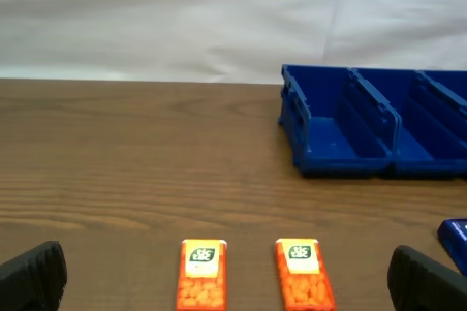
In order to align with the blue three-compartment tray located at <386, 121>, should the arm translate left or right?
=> right
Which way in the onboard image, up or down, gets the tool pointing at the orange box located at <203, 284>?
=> down
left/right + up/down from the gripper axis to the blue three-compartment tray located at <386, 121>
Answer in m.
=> 0.165 right / 0.069 down
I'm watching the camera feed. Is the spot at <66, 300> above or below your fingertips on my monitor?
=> below
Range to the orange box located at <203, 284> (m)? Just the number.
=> 0.253
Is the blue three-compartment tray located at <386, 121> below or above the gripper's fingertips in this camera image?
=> above
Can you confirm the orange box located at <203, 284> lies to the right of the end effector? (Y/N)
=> N
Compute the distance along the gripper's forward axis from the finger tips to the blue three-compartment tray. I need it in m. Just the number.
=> 0.277
